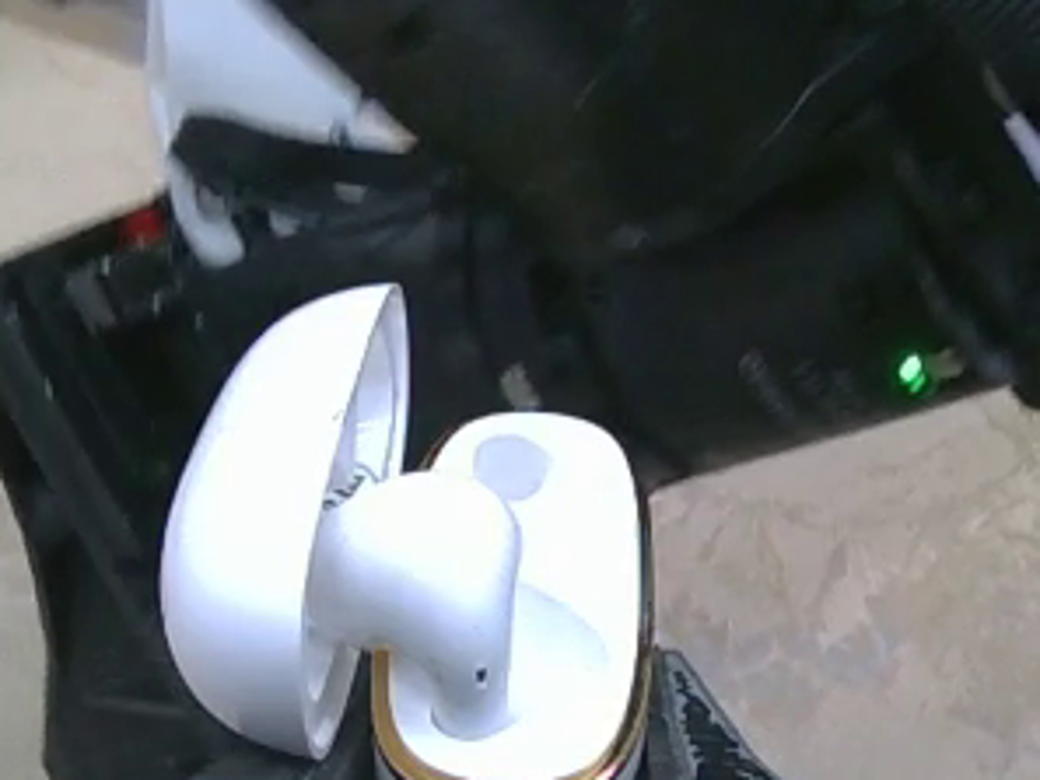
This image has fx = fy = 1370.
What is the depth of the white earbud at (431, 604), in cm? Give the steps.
Physical size ≈ 1.5 cm
Opposite edges: (306, 597), (512, 610)
Size in the image = √((512 − 306)² + (610 − 597)²) = 206 px
Depth = focal length × physical size ÷ size in the image = 1370 × 1.5 ÷ 206 = 10.0 cm
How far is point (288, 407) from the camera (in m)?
0.107
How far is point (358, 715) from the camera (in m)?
0.113
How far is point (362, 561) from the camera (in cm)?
10.2
